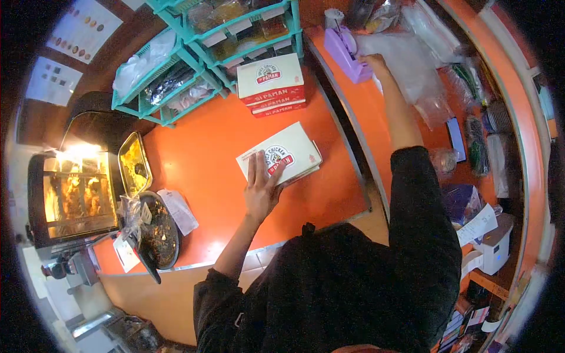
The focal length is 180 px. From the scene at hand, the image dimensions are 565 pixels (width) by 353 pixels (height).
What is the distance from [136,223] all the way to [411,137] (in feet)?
3.301

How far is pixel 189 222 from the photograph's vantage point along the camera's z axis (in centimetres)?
62.2

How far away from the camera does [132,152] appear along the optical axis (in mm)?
621

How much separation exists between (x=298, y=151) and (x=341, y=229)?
0.751 ft

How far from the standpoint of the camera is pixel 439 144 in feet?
1.255

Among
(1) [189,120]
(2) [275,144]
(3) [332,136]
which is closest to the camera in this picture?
(2) [275,144]

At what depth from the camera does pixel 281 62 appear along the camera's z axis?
0.410m

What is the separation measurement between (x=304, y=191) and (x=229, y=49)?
557mm

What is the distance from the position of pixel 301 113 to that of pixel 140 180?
2.670ft

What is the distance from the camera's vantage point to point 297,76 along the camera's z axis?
0.406m

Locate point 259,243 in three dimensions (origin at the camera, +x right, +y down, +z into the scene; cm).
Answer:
(-9.1, 20.9, 59.2)

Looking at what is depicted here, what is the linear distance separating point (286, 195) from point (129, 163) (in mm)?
806

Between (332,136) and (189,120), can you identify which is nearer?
(332,136)

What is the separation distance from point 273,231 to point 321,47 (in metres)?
0.652

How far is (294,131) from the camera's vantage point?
413mm

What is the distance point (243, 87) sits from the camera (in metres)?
0.435

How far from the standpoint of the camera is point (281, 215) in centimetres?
60.2

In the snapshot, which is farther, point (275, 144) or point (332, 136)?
point (332, 136)

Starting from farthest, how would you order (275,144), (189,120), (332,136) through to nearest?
(189,120)
(332,136)
(275,144)

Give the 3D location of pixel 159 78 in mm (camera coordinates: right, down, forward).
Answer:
(-425, -349, 420)

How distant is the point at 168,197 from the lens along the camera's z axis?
598 mm

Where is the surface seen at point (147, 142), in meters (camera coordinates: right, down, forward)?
(-0.654, -0.190, 0.654)
